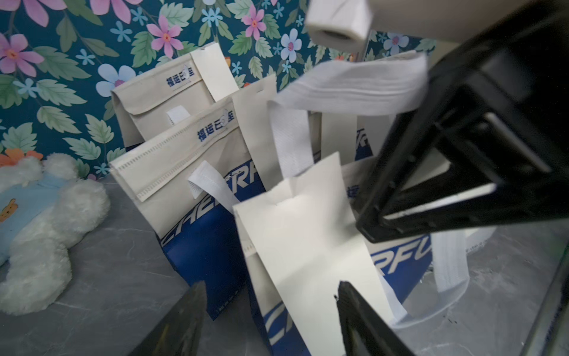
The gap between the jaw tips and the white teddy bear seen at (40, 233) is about 44.8 cm.
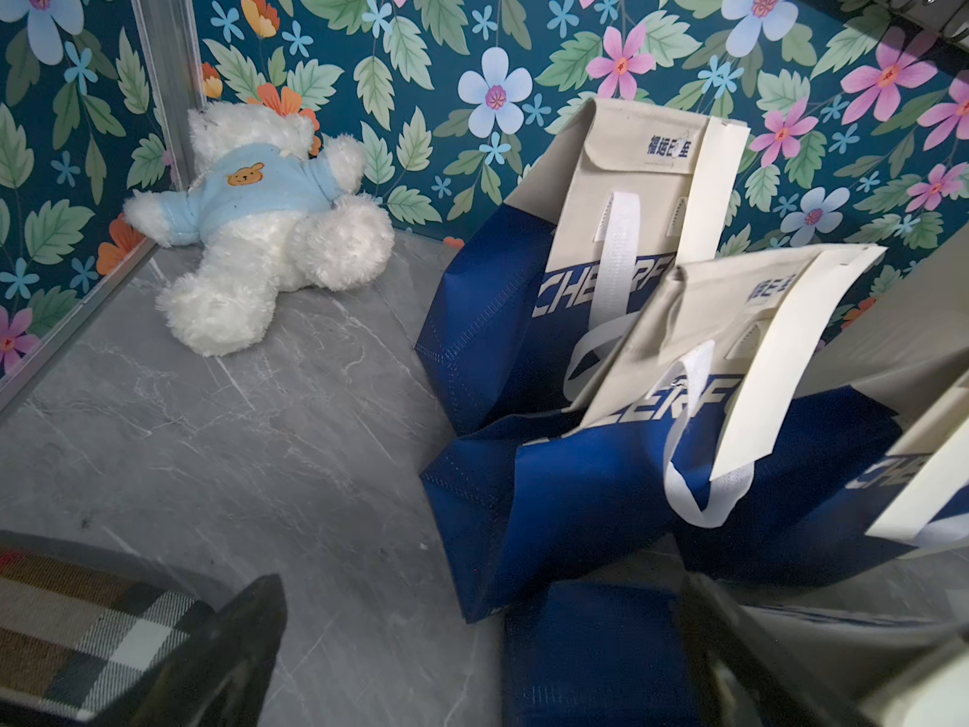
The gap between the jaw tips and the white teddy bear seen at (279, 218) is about 38.3 cm.
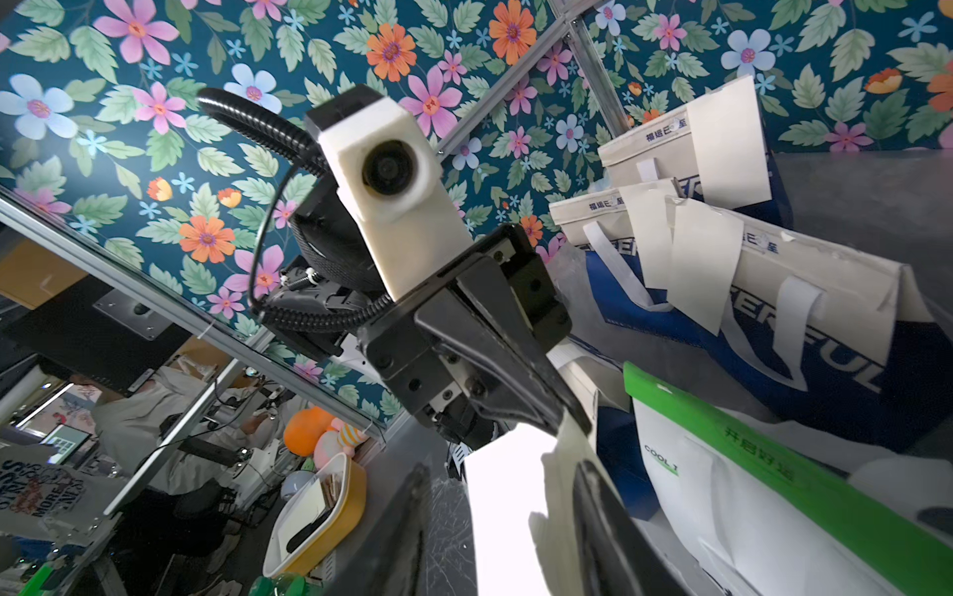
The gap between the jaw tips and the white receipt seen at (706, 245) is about 32.6 cm.
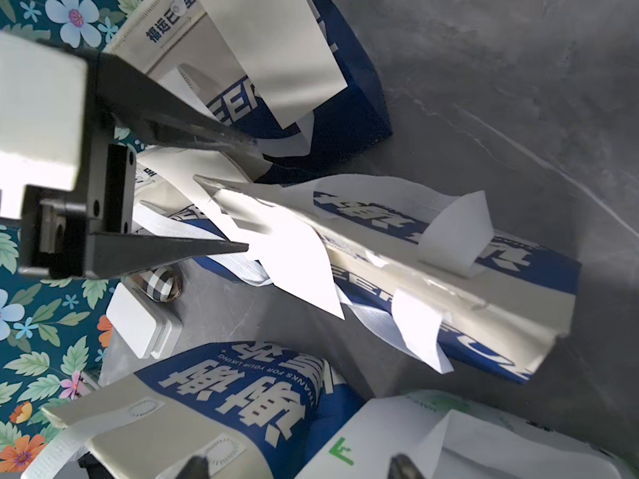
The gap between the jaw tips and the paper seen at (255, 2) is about 29.9 cm.
